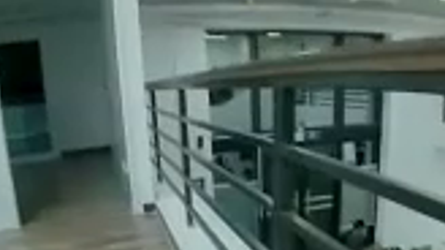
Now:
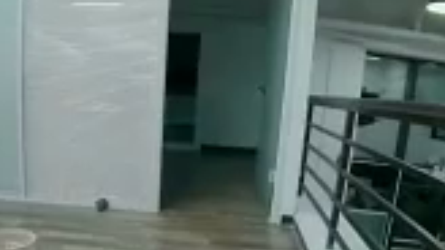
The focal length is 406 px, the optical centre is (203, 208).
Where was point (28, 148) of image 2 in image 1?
out of view
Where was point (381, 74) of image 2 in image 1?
[226, 52]
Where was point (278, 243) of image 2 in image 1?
[144, 231]
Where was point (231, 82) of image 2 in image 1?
[79, 83]
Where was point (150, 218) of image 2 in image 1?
[12, 236]
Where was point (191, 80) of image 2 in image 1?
[38, 88]
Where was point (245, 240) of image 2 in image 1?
[111, 236]
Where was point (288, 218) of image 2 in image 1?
[150, 206]
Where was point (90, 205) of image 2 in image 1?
out of view
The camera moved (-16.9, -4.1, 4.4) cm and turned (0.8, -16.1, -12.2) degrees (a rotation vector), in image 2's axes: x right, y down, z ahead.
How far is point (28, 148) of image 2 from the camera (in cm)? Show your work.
Match in image 1: out of view, so can't triangulate
Estimated depth ~ 303.6 cm
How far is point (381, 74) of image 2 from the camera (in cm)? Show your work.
Match in image 1: (226, 52)
Lens distortion: too large to triangulate
Estimated depth ~ 572.0 cm
